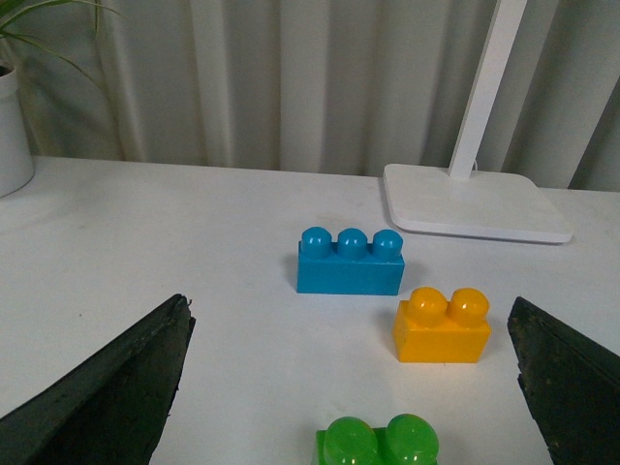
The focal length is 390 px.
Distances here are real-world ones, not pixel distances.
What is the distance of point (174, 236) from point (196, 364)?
0.594 feet

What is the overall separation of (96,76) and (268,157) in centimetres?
29.3

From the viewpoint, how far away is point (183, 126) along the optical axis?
64.3 cm

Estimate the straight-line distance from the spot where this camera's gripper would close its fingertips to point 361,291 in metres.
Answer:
0.26

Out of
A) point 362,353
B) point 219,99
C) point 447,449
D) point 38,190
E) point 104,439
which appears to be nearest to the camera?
point 104,439

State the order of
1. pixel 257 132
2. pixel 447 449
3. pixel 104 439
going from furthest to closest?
1. pixel 257 132
2. pixel 447 449
3. pixel 104 439

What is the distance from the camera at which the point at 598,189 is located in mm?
640

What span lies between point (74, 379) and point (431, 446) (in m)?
0.18

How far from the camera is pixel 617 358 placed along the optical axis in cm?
7.6

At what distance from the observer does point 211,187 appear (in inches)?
20.98

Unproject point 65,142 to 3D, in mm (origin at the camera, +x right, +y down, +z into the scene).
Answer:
(-407, -159, 639)

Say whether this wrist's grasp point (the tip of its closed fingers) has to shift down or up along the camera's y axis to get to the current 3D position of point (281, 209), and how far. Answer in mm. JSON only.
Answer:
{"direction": "up", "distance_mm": 54}

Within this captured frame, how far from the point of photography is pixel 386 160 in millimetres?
641

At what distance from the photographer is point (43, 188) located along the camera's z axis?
505 millimetres

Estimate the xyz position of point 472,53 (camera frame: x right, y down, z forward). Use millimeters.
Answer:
(237, -269, 559)

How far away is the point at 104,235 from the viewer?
42.6 centimetres

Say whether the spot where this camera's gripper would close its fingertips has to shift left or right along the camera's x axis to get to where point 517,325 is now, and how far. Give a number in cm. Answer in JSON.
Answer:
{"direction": "right", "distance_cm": 4.2}

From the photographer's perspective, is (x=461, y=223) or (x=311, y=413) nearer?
(x=311, y=413)

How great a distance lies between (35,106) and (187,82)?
0.23m

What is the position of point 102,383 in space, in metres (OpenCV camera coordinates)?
(-0.036, 0.025, 0.067)

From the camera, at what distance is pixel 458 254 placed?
0.43m

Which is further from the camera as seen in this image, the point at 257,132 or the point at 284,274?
the point at 257,132

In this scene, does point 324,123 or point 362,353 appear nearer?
point 362,353

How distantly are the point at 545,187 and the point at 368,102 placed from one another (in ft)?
1.05

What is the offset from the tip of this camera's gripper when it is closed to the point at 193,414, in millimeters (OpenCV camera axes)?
(-89, 100, 157)

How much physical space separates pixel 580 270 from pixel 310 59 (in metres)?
0.43

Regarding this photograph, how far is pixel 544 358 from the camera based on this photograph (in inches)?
3.36
